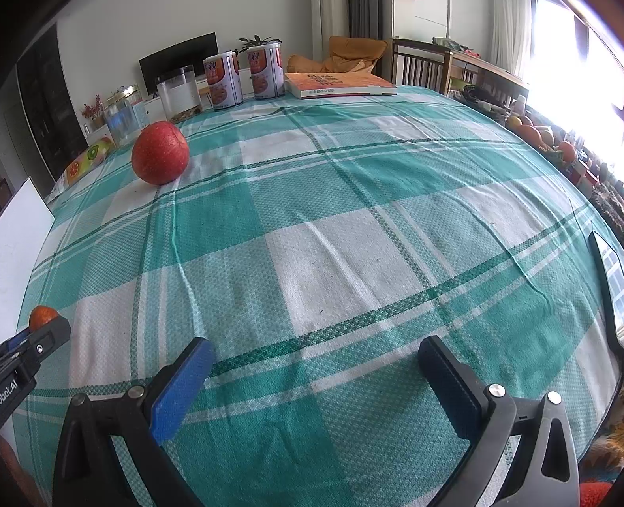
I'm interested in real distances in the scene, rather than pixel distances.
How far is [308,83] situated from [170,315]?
1.498ft

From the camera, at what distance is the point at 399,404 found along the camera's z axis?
88mm

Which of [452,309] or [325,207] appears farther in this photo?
[325,207]

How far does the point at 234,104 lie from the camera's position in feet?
1.309

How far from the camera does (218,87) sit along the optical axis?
14.22 inches

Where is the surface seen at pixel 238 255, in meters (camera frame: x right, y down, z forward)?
(-0.047, 0.001, 0.150)

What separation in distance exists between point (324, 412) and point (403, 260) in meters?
0.097

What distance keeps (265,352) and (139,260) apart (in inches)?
4.98

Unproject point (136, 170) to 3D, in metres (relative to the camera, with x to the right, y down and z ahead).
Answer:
(-0.178, -0.088, 0.191)

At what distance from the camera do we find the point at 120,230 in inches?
7.10

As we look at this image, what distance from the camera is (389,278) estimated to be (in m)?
0.134

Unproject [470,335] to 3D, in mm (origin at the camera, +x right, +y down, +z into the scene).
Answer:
(86, 43, 106)

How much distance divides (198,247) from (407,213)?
0.152 metres

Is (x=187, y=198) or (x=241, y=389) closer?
(x=241, y=389)

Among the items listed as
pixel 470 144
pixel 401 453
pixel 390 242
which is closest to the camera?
pixel 401 453

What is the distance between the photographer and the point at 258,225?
0.167 m

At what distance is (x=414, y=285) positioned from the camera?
5.06 inches

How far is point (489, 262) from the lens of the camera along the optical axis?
0.135 m

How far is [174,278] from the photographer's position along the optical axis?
5.53 inches

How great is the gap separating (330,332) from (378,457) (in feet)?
0.216

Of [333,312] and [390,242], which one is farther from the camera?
[390,242]

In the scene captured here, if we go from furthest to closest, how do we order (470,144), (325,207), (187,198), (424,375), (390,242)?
(470,144) > (187,198) > (325,207) > (390,242) > (424,375)

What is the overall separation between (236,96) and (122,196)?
301mm
